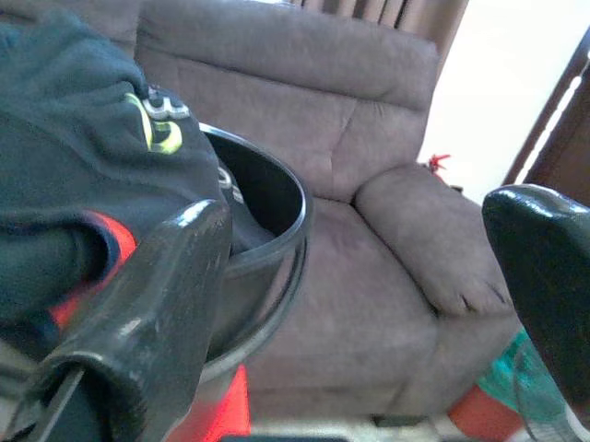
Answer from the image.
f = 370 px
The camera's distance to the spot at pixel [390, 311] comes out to 763 millimeters.
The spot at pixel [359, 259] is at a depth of 843 millimeters.
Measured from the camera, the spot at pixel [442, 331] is 799 millimeters away.
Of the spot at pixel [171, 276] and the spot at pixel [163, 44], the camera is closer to the spot at pixel [171, 276].
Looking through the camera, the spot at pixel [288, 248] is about 252 millimeters away.
